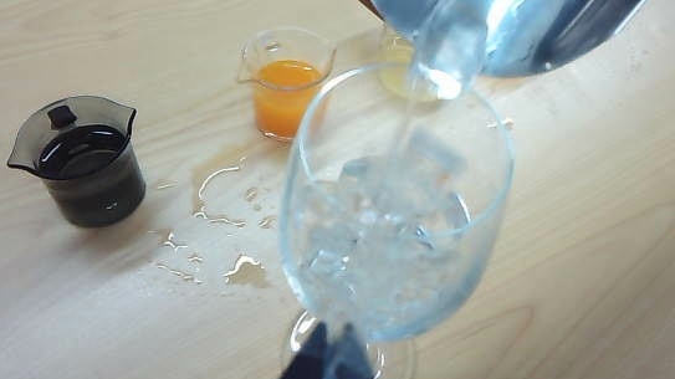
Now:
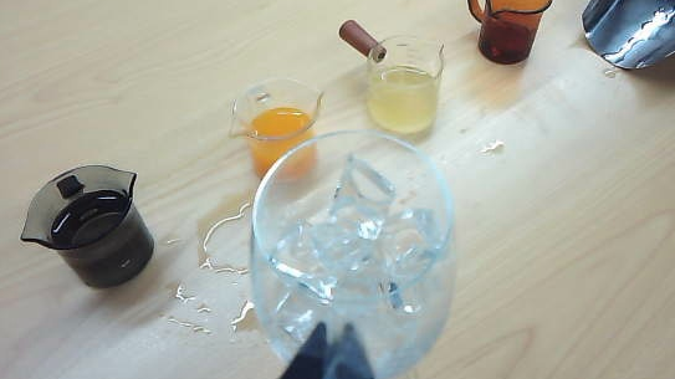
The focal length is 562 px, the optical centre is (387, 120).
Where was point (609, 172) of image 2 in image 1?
[617, 159]
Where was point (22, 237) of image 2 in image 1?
[9, 163]
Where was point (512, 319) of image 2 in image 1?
[513, 296]
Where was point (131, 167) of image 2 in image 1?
[129, 103]
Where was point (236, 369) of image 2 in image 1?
[227, 322]
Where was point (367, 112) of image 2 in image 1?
[375, 76]
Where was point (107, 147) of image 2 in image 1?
[100, 84]
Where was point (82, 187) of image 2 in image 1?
[75, 119]
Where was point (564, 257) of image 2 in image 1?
[568, 239]
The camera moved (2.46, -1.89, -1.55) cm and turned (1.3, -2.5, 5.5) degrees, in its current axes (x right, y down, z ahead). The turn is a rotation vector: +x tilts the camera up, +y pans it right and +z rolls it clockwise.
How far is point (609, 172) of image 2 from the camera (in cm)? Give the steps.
Same point in image 1: (617, 159)
Lens distortion: small
With the camera's turn undone = (617, 159) rotated by (-1.3, 2.5, -5.5) degrees = (650, 149)
Shift in x = 650 - 609 = 41 px
Pixels from centre = 650 - 387 = 263 px
Depth = (focal length * move right - pixels from centre * move ahead) / shift = (562 * 2.46 - 263 * (-1.55)) / 41 = (1382.52 - (-407.65)) / 41 = 1790.17 / 41 = 43.7 cm
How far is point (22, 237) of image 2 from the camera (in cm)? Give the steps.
Same point in image 1: (9, 163)
Lens distortion: small
With the camera's turn undone = (9, 163) rotated by (-1.3, 2.5, -5.5) degrees = (49, 208)
Shift in y = 208 - 237 = -29 px
Pixels from centre = 208 - 120 = 88 px
Depth = (focal length * move down - pixels from centre * move ahead) / shift = (562 * (-1.89) - 88 * (-1.55)) / (-29) = (-1062.18 - (-136.4)) / (-29) = -925.78 / (-29) = 31.9 cm
